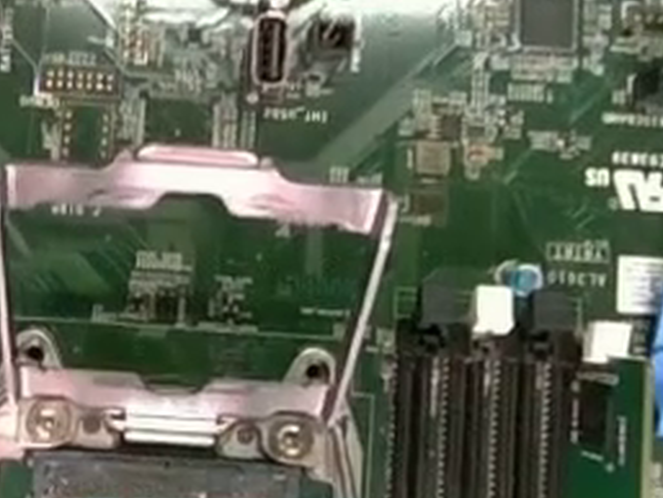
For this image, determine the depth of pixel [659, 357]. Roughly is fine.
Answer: 8in
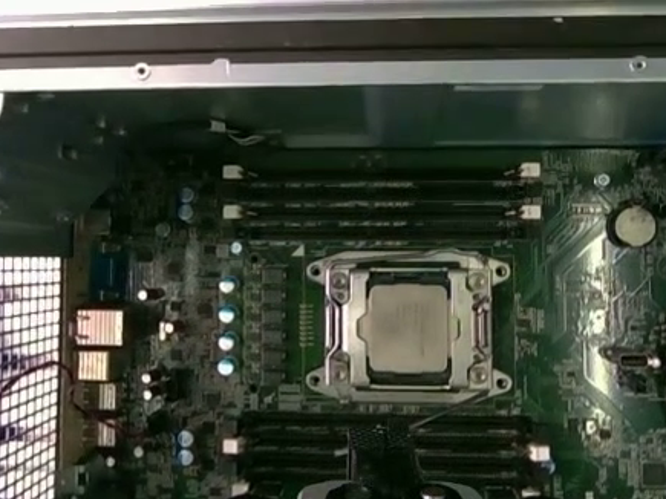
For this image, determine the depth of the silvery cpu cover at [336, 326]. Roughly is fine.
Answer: 12in
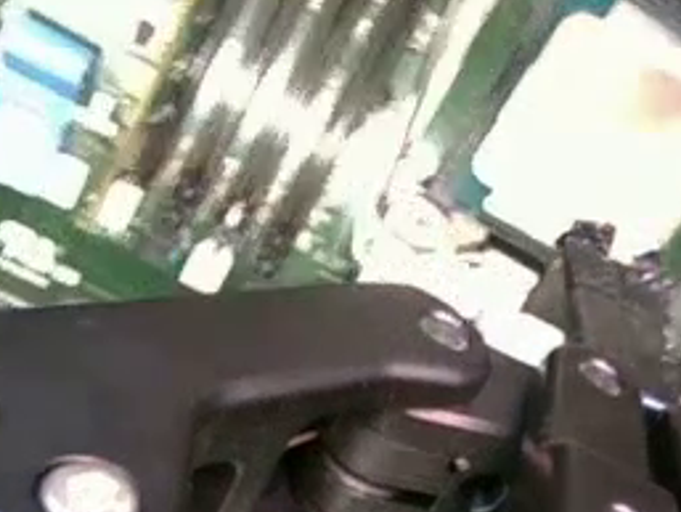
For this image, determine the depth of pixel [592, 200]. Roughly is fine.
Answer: 8in
